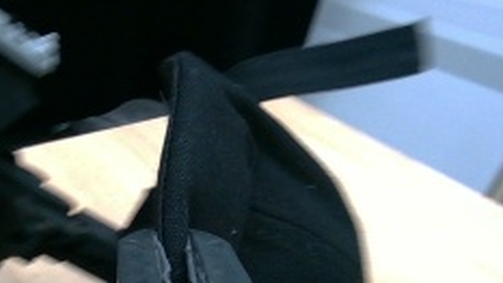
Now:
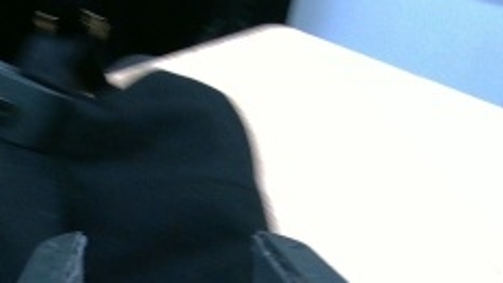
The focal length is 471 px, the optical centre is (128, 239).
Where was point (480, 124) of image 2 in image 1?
[467, 210]
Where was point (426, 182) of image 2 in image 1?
[413, 264]
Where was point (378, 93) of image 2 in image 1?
[373, 170]
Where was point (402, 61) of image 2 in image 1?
[396, 129]
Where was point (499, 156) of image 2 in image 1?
[484, 244]
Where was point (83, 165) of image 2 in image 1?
moved
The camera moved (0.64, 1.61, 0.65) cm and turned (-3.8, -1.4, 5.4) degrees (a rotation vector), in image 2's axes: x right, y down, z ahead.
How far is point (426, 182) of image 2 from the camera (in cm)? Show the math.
Same point in image 1: (413, 264)
Lens distortion: small
With the camera's turn undone = (413, 264) rotated by (3.8, 1.4, -5.4) degrees = (429, 205)
Parallax in y = 205 − 182 = 23 px
Pixels from centre = 205 − 239 = -34 px
Depth = (focal length × move down − pixels from centre × move ahead) ÷ parallax = (471 × 1.61 − (-34) × 0.65) ÷ 23 = (758.31 − (-22.1)) ÷ 23 = 780.41 ÷ 23 = 33.9 cm
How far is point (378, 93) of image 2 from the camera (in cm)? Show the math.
Same point in image 1: (373, 170)
Lens distortion: small
With the camera's turn undone = (373, 170) rotated by (3.8, 1.4, -5.4) degrees = (382, 113)
Parallax in y = 113 − 93 = 20 px
Pixels from centre = 113 − 239 = -126 px
Depth = (focal length × move down − pixels from centre × move ahead) ÷ parallax = (471 × 1.61 − (-126) × 0.65) ÷ 20 = (758.31 − (-81.9)) ÷ 20 = 840.21 ÷ 20 = 42.0 cm
